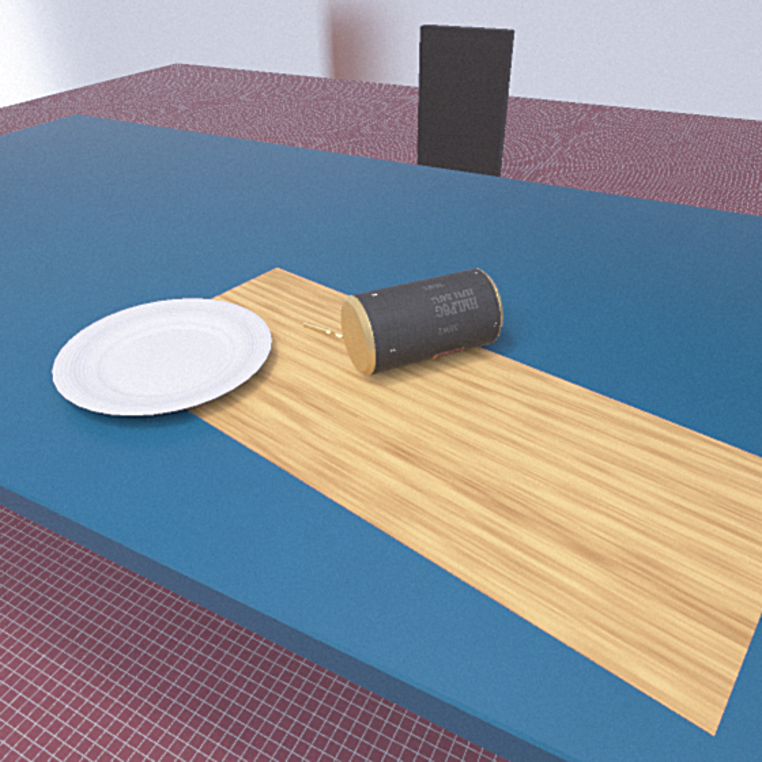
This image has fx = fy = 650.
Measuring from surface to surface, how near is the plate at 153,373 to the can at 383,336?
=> 6 centimetres.
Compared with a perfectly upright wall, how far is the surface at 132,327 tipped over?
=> 72°.
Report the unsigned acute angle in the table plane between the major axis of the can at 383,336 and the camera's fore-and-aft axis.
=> 67°.
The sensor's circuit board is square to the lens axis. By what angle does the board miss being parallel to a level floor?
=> 54°.
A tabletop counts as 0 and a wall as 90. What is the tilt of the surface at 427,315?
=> 51°.
